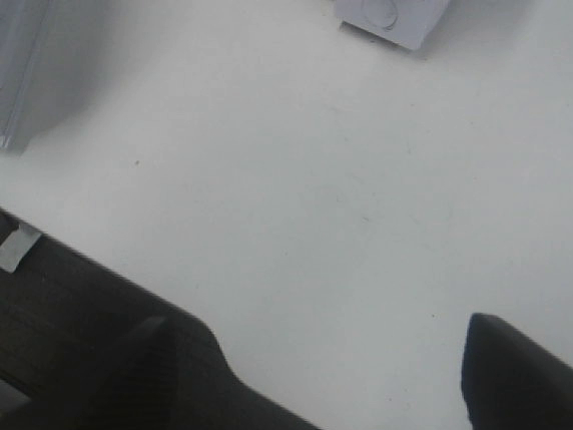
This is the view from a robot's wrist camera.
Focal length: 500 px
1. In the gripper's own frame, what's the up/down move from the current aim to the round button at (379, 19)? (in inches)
3.2 up
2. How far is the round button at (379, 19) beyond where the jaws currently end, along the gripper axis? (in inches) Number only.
16.2
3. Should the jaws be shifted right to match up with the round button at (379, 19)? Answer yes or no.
Yes.
